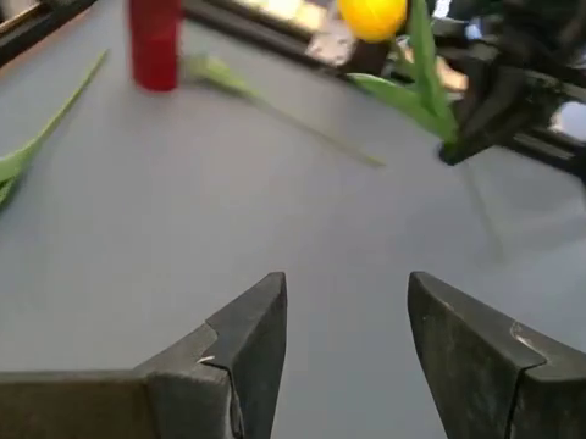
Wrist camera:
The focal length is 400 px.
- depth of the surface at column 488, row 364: 64 mm.
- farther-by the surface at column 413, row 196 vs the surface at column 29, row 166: 104 mm.
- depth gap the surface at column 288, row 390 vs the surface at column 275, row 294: 208 mm.
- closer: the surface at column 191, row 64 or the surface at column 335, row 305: The surface at column 335, row 305.
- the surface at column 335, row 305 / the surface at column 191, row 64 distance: 332 mm.
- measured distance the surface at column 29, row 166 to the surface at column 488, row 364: 396 mm.
